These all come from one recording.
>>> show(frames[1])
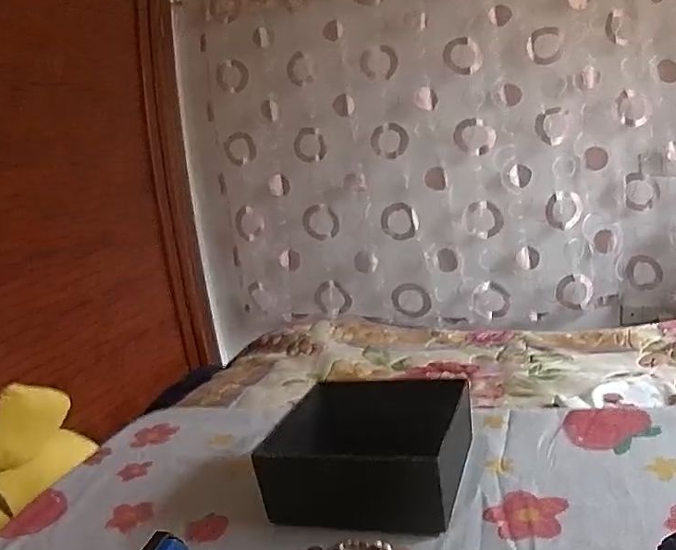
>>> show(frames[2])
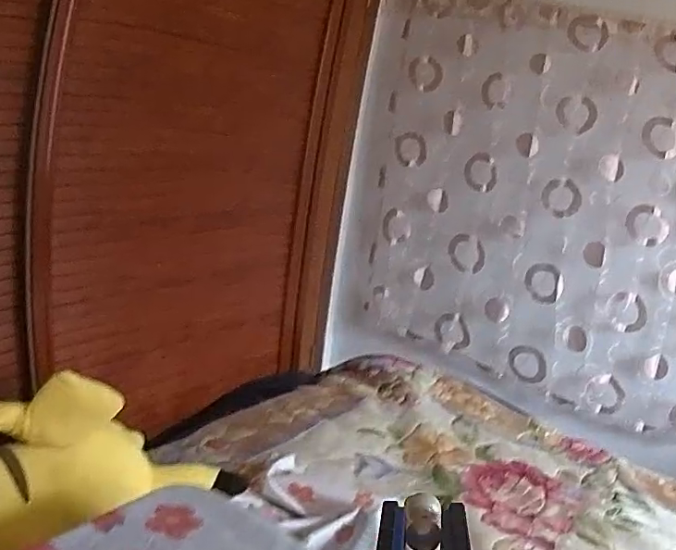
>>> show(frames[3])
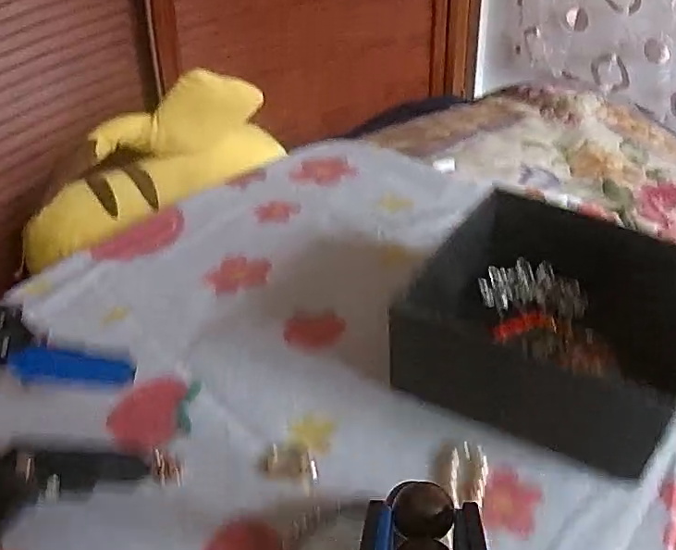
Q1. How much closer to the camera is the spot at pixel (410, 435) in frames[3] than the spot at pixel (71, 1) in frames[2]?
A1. 1.7 feet

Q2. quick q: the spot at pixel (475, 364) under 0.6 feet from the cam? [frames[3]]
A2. Nope

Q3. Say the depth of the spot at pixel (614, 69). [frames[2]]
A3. Approx. 5.9 feet

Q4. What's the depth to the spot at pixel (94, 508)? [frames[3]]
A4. Approx. 0.8 feet

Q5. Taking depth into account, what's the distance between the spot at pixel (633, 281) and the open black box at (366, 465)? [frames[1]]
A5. Approx. 6.6 feet

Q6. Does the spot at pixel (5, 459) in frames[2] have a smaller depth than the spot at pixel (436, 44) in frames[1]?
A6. Yep

